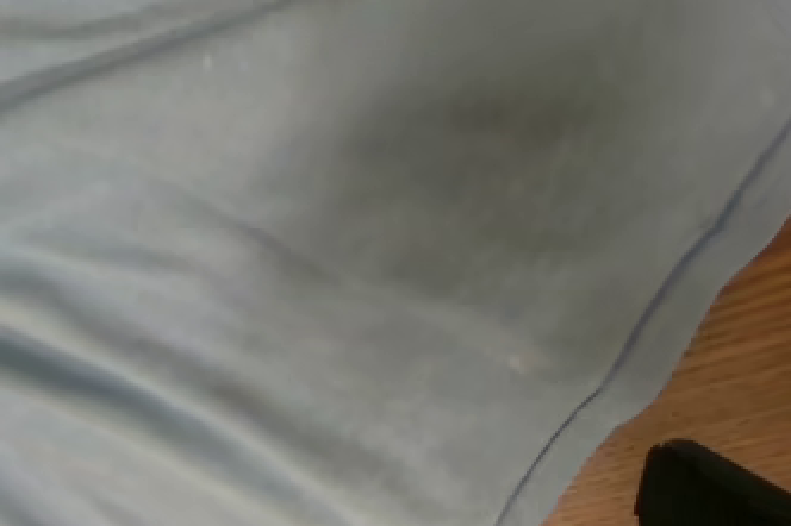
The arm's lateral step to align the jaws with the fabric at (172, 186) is 0.04 meters to the left.
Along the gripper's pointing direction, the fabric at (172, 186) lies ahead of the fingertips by 0.16 meters.
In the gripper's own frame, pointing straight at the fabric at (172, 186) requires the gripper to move down.
